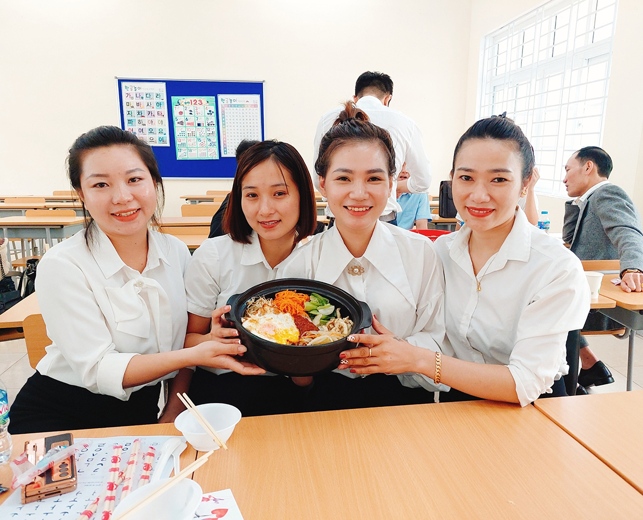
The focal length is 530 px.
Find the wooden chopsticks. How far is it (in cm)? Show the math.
Location: (201, 419)
Opposite edges: (177, 392), (225, 449)
Apparent span = sqrt((225 - 177)**2 + (449 - 392)**2) = 75 px
Real span ~ 13.6 cm
Depth = focal length * real span / apparent span = 530 * 13.6 / 75 = 96.1 cm
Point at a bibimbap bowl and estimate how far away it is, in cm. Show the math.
Location: (297, 352)
Opposite edges: (239, 332), (370, 324)
Apparent span = sqrt((370 - 239)**2 + (332 - 324)**2) = 131 px
Real span ~ 26.0 cm
Depth = focal length * real span / apparent span = 530 * 26.0 / 131 = 105.2 cm
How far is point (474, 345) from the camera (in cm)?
133.5
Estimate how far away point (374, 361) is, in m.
1.12
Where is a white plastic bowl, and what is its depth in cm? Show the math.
Location: (215, 419)
Opposite edges: (182, 433), (240, 414)
Apparent span = sqrt((240 - 182)**2 + (433 - 414)**2) = 61 px
Real span ~ 11.4 cm
Depth = focal length * real span / apparent span = 530 * 11.4 / 61 = 99.0 cm
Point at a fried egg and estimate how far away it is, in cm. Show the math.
Location: (273, 326)
Opposite edges: (242, 319), (298, 333)
Apparent span = sqrt((298 - 242)**2 + (333 - 319)**2) = 58 px
Real span ~ 12.0 cm
Depth = focal length * real span / apparent span = 530 * 12.0 / 58 = 109.7 cm
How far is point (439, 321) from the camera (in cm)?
135.1
